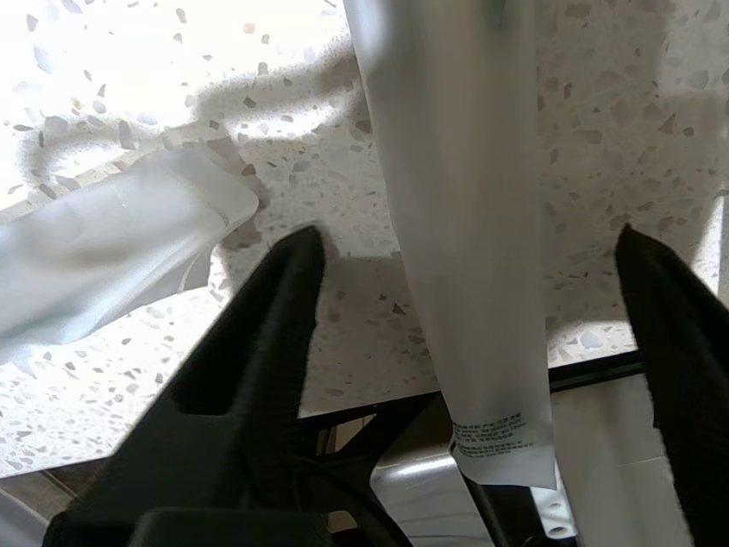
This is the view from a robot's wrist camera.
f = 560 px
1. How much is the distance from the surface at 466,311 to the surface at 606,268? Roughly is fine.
4cm
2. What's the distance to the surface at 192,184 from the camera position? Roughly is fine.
12cm
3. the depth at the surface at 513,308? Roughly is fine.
13cm
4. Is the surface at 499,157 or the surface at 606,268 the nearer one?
The surface at 499,157
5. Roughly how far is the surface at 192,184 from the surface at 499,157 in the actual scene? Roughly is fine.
6cm
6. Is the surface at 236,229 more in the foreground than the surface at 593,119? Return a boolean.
False
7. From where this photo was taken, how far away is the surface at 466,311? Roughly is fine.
13cm
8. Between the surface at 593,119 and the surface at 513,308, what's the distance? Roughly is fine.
4cm
